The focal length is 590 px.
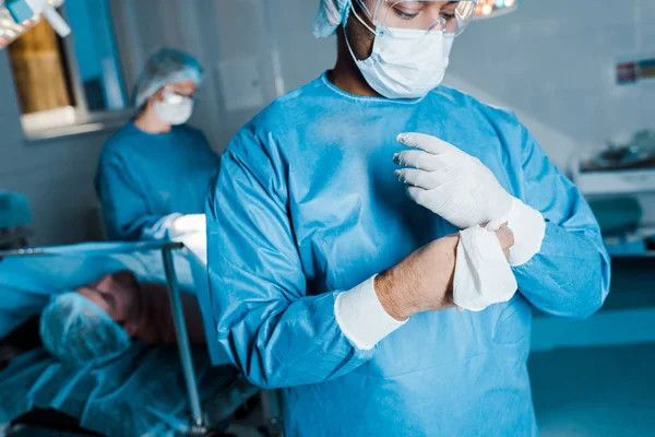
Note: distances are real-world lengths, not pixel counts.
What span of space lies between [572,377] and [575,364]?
116 mm

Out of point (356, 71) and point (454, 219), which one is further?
point (356, 71)

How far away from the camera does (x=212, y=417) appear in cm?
191

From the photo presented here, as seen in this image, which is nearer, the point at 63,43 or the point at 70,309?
the point at 70,309

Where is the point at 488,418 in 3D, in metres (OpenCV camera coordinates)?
(0.27, 0.34, 1.00)

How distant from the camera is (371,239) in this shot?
96 cm

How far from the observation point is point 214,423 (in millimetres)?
1911

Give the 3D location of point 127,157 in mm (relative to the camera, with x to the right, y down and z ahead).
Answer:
(-846, -256, 2506)

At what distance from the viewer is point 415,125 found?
1036 millimetres

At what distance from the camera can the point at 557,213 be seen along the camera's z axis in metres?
1.03

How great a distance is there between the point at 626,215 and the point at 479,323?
103 inches

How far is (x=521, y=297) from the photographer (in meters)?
1.02

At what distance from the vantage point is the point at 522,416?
1.05 metres

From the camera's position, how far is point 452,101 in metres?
1.10

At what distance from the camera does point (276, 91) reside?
3.54m

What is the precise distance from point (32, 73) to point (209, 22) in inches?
42.5

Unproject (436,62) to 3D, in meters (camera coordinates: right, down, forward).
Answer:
(0.19, -0.27, 1.02)

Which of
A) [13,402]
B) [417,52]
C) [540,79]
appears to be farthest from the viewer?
[540,79]

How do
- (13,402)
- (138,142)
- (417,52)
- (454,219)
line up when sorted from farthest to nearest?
(138,142), (13,402), (417,52), (454,219)

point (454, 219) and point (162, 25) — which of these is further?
point (162, 25)

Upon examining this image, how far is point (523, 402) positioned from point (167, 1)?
3.20 metres

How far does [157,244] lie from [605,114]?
8.50 ft

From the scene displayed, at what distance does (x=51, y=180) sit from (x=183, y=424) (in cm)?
200
